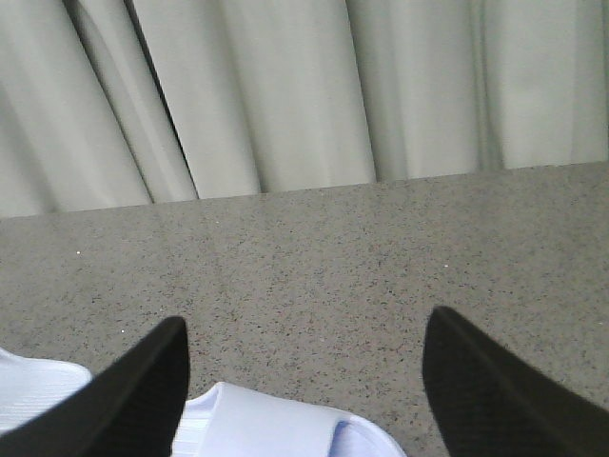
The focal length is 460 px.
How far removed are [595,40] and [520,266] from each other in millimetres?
289

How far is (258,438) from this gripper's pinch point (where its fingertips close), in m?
0.185

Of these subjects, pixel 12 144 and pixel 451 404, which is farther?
pixel 12 144

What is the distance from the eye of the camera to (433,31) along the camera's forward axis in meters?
0.543

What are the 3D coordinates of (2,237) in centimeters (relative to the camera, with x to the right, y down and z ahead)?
(-44.8, 2.8, 68.9)

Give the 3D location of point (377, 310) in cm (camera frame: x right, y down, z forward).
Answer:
(6.3, 8.4, 42.3)

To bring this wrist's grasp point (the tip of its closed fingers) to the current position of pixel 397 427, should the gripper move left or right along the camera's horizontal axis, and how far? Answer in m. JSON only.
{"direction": "right", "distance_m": 0.060}

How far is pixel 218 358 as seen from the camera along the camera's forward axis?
405 millimetres

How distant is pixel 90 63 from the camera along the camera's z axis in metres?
0.627

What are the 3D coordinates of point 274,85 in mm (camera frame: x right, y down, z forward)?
(-45, -177, 618)

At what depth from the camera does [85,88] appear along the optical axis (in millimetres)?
628

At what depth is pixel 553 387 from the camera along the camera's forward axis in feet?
0.255

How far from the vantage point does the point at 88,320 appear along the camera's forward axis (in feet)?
1.583

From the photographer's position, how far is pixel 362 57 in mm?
581

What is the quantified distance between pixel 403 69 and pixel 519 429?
1.807 feet

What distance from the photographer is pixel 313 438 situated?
0.277 m

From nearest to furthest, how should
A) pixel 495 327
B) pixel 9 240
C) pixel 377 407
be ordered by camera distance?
pixel 377 407 → pixel 495 327 → pixel 9 240

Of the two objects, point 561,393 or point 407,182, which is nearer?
point 561,393

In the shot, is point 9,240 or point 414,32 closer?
point 414,32

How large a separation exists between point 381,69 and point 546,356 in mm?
383

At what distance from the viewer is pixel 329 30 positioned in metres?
0.549

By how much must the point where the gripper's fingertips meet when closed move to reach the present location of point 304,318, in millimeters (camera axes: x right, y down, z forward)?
(-4, 60, 313)

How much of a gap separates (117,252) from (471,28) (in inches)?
20.12

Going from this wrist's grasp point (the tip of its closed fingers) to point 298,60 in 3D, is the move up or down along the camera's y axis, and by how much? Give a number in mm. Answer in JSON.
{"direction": "up", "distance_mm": 229}

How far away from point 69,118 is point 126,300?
30.5 centimetres

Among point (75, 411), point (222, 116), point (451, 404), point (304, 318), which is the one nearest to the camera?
point (75, 411)

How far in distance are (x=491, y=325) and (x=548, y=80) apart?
334 millimetres
